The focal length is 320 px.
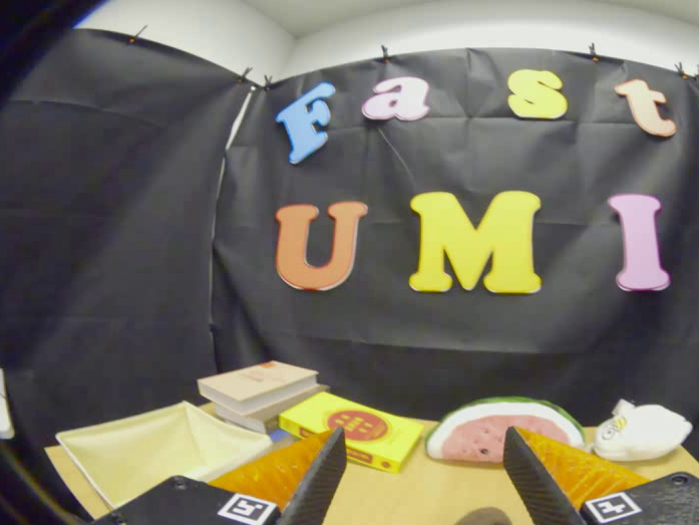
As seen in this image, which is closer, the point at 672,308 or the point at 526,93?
the point at 672,308

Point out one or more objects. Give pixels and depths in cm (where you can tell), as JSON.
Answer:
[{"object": "cream fabric storage box", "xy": [153, 447]}, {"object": "watermelon-slice cushion", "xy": [499, 428]}, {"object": "white plush toy", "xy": [640, 430], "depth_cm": 30.6}, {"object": "yellow box", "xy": [352, 430], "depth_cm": 55.0}]

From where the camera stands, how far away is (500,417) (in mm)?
452

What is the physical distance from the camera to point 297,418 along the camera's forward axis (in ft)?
1.903

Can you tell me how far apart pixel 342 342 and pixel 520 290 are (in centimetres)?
54.2

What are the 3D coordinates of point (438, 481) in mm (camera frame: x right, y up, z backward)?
(124, -429, -416)

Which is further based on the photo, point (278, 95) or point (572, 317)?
point (278, 95)

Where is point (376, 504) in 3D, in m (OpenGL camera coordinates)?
(0.008, -0.419, -0.360)

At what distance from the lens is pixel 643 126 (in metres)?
0.591

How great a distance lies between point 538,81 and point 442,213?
2.097 ft

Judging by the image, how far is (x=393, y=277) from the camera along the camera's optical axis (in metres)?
0.905

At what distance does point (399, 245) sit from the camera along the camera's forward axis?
2.991 ft

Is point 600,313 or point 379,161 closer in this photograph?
point 600,313

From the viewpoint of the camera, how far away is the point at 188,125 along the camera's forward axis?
1058mm

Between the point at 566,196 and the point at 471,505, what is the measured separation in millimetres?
856

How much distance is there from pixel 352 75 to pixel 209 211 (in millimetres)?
814

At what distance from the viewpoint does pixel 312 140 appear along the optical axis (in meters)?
1.105

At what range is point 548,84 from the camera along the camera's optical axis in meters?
0.752
